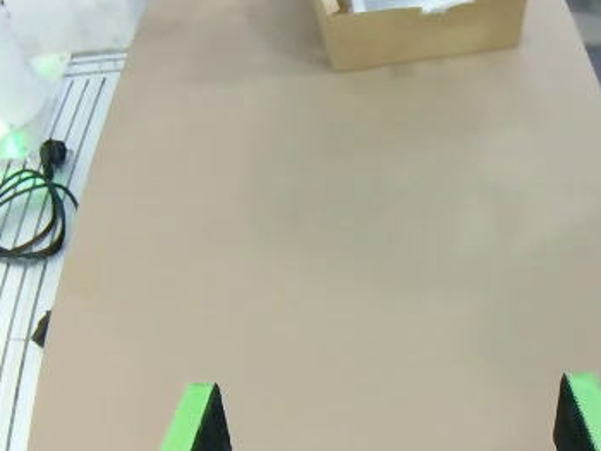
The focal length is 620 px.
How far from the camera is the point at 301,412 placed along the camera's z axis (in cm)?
50.3

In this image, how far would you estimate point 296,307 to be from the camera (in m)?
0.560

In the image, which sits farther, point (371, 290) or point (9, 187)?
point (9, 187)

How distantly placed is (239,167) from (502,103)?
0.303 m

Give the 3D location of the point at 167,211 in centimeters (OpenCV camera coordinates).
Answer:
(-13.8, -1.4, 63.8)

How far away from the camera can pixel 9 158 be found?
893mm

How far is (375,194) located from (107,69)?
1.935 ft

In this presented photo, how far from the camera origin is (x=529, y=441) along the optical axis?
463 mm

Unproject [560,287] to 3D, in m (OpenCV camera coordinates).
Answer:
(0.237, 0.058, 0.538)

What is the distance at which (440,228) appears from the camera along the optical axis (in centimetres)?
59.1

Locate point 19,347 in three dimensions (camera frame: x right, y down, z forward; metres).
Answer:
(-0.348, 0.148, 0.712)

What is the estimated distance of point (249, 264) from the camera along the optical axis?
0.591 metres

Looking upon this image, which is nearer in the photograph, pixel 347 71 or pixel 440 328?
pixel 440 328

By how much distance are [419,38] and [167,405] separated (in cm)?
48.9

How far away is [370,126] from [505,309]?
25.7cm

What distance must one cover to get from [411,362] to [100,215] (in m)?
0.355

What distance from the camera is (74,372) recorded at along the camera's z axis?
0.544m

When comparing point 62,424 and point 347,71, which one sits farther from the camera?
point 347,71

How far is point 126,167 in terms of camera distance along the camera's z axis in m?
0.681

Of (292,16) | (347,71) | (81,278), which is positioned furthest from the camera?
(292,16)

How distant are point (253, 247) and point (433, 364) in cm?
20.5

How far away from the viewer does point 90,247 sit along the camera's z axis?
624 mm

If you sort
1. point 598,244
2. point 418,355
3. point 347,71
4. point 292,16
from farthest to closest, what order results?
point 292,16
point 347,71
point 598,244
point 418,355
